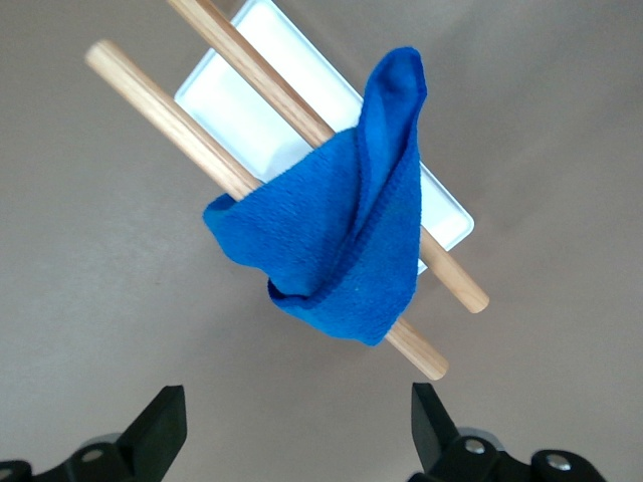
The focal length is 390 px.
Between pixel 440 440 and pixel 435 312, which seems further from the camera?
pixel 435 312

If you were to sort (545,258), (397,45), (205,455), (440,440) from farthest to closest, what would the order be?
(205,455), (545,258), (397,45), (440,440)

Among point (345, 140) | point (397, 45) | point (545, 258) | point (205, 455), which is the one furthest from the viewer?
point (205, 455)

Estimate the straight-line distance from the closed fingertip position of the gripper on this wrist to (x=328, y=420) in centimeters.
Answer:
27.6

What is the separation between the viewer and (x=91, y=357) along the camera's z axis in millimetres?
403

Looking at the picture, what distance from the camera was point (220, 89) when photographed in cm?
29.9

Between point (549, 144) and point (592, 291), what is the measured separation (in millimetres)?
141

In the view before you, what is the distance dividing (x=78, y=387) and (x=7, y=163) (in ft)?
0.789

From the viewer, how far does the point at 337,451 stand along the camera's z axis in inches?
16.75

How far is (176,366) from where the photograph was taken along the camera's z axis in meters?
0.399

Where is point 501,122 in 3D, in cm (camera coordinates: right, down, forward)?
(13.5, -9.4, 29.5)

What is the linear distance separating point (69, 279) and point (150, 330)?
9.0 centimetres

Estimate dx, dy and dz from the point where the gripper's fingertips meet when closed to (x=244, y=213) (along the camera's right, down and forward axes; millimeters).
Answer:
(-28, -78, 22)

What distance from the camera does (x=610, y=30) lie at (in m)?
0.269

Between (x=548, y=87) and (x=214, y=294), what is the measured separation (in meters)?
0.324

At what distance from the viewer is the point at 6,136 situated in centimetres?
32.5

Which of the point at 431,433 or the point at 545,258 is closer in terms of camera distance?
the point at 431,433

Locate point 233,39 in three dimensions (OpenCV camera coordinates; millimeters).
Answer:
(-44, -100, 189)

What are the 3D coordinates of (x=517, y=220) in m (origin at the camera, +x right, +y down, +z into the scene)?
(0.160, -0.021, 0.322)

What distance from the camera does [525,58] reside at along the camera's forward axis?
279 millimetres

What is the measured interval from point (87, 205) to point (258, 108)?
0.585ft

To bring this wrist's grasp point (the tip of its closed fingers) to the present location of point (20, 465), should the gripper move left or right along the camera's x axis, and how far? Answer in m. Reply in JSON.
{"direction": "left", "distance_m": 0.068}

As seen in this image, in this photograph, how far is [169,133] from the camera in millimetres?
180

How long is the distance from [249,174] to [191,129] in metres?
0.034

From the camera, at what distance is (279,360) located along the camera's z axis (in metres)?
0.388

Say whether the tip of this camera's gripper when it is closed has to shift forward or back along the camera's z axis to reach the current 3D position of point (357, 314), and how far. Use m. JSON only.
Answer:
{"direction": "forward", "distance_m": 0.033}

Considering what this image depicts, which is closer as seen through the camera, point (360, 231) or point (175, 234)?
point (360, 231)
